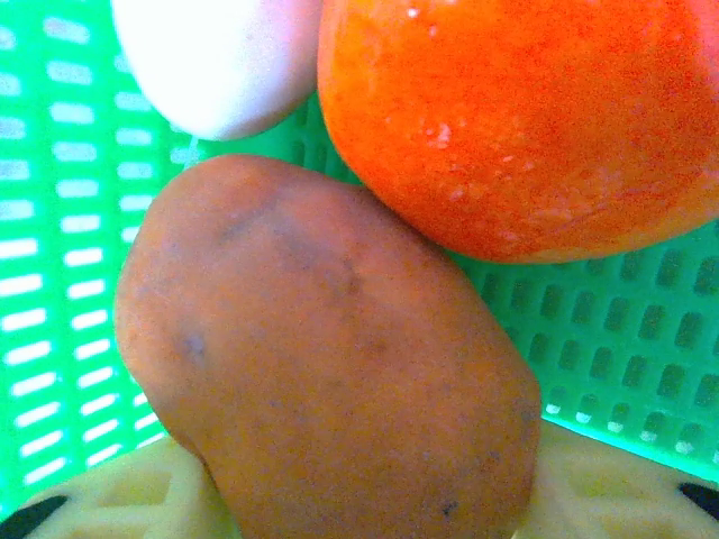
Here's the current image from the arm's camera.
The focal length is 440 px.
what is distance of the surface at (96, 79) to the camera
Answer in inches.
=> 3.3
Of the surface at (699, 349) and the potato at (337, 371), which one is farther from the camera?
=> surface at (699, 349)
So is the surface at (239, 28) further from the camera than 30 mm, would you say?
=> yes
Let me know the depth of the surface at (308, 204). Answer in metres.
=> 0.070
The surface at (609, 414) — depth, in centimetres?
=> 9.8
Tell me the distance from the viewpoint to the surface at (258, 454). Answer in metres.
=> 0.062
